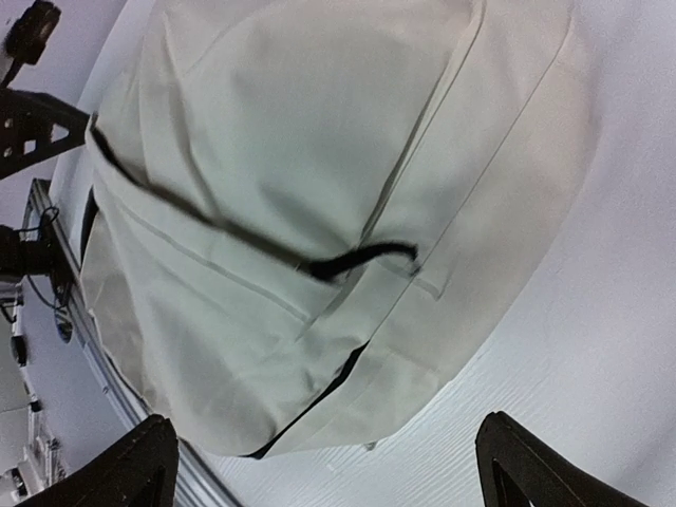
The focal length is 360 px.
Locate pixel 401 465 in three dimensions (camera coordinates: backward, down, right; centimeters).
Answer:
(-25.6, 17.0, 5.7)

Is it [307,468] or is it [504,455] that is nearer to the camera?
[504,455]

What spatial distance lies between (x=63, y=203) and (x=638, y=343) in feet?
2.63

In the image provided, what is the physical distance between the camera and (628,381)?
0.18 m

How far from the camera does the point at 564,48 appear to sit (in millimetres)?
191

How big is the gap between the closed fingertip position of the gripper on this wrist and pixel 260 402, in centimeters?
14.0

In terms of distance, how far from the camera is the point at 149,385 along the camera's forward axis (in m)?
0.27

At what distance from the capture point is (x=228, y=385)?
0.719 ft

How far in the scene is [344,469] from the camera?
0.918 feet

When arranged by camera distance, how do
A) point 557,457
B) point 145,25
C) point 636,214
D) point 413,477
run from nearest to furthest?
1. point 557,457
2. point 636,214
3. point 413,477
4. point 145,25

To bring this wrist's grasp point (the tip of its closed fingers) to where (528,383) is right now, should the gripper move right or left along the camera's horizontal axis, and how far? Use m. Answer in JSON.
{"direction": "right", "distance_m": 0.133}

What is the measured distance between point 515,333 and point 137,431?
0.22m

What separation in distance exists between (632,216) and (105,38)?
788 mm

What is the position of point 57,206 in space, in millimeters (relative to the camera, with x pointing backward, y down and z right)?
(-561, -92, -525)

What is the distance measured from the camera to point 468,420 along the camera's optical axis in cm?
23.3

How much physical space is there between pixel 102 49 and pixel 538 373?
0.77m

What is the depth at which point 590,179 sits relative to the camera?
19.4 cm

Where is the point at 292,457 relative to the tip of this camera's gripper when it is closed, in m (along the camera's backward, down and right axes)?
(-0.211, 0.140, -0.038)

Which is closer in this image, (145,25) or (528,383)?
(528,383)

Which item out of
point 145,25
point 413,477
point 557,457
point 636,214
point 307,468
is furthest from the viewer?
point 145,25

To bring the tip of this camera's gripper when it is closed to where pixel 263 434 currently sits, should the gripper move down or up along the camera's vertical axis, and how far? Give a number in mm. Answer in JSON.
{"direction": "down", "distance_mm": 72}

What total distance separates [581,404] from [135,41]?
685 mm

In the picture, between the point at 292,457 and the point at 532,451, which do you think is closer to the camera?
the point at 532,451

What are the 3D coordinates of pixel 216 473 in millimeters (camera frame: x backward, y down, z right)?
(-358, 256, -134)

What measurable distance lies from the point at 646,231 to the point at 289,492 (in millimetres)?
377

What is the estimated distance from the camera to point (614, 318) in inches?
7.34

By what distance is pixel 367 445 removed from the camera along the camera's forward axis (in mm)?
269
